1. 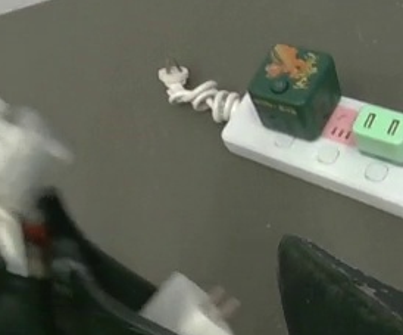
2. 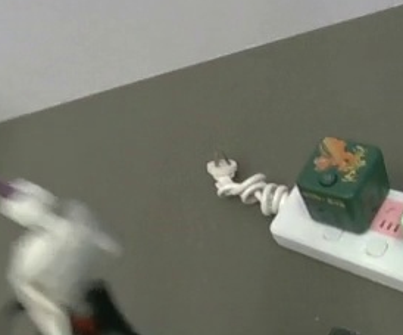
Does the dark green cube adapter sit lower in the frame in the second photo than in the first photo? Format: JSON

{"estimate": "yes"}

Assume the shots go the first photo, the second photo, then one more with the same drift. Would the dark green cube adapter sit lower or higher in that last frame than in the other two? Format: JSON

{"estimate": "lower"}

